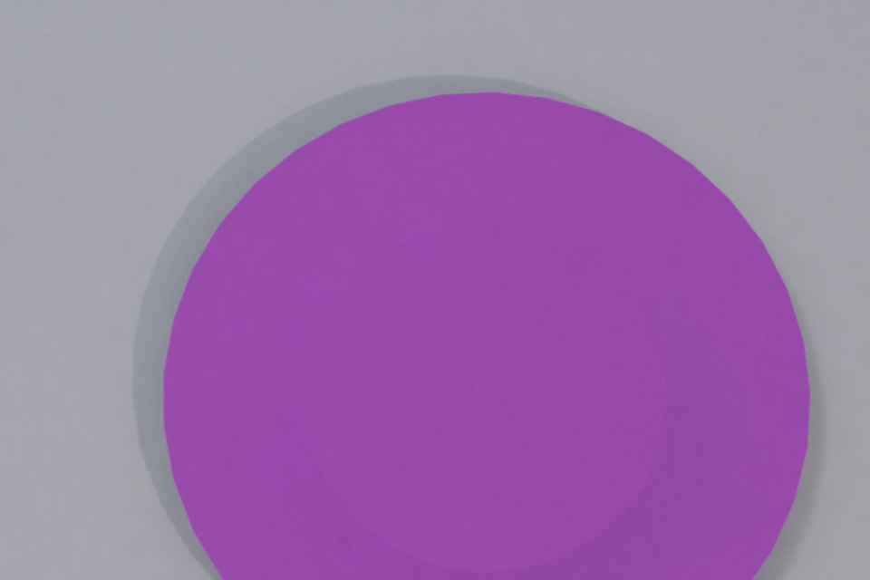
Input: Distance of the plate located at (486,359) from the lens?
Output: Its depth is about 0.60 metres.
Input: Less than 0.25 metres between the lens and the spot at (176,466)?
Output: No
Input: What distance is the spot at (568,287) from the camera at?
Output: It's roughly 0.61 metres from the lens.
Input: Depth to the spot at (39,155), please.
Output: About 0.63 metres from the camera.
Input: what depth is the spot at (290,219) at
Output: About 0.61 metres from the camera.
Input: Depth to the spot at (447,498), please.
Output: 0.58 metres from the camera.
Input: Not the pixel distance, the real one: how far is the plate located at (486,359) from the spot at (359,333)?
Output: About 0.04 metres.
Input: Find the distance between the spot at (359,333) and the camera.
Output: Around 0.60 metres.
